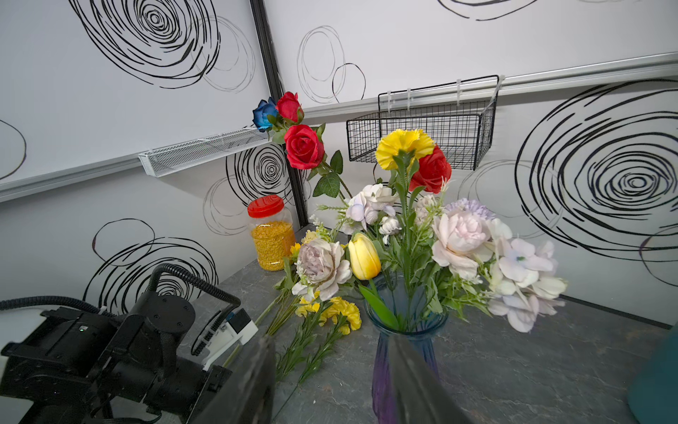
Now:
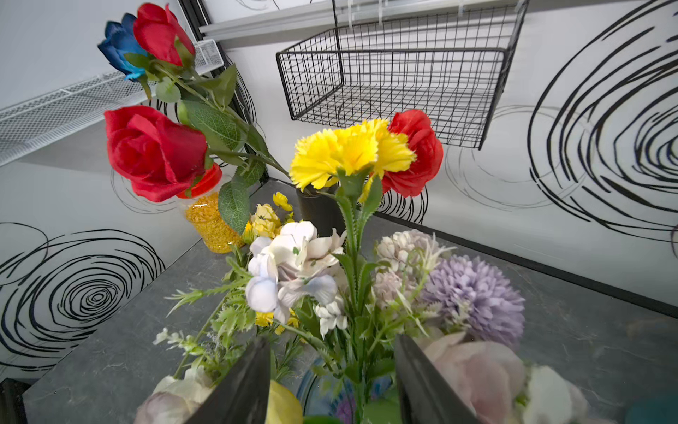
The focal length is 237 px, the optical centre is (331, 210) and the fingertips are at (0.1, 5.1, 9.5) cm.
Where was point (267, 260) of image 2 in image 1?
[360, 196]
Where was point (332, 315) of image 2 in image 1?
[392, 229]
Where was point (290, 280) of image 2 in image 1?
[371, 205]
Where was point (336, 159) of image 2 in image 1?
[399, 143]
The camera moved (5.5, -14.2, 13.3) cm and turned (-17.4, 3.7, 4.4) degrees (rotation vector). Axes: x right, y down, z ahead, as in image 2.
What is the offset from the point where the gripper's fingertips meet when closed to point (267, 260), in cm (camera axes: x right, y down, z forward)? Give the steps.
Match in image 1: (360, 196)
Lens distortion: small
With the camera's turn undone = (360, 196) rotated by (17.4, -3.7, -4.4) degrees = (342, 119)
Shift in y = 119 - 260 = -141 px
Pixels from centre = 119 - 210 = -91 px
Depth = (focal length * move down - pixels from centre * move ahead) / shift = (237 * (-14.2) - (-91) * 13.3) / (-141) = (-3365.4 - (-1210.3)) / (-141) = -2155.1 / (-141) = 15.3 cm
Right of the camera ≈ -4.1 cm
Down from the camera ≈ 3.0 cm
From the fingertips = (right, down, depth) - fingertips = (-4.1, 3.0, 15.3) - (0.1, 5.1, 9.5) = (-4.2, -2.1, 5.8) cm
Would the fingertips close on that exact spot? no
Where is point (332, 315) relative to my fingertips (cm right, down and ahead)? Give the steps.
Match in image 1: (392, 229)
Lens distortion: small
With the camera's turn undone = (392, 229) rotated by (17.4, -3.7, -4.4) degrees = (376, 152)
Shift in y = 152 - 315 = -163 px
Pixels from centre = 152 - 210 = -58 px
Depth = (focal length * move down - pixels from centre * move ahead) / shift = (237 * (-14.2) - (-58) * 13.3) / (-163) = (-3365.4 - (-771.4)) / (-163) = -2594 / (-163) = 15.9 cm
Right of the camera ≈ 0.1 cm
Down from the camera ≈ 6.6 cm
From the fingertips = (right, down, depth) - fingertips = (0.1, 6.6, 15.9) - (0.1, 5.1, 9.5) = (0.0, 1.5, 6.4) cm
Would the fingertips close on that exact spot? no
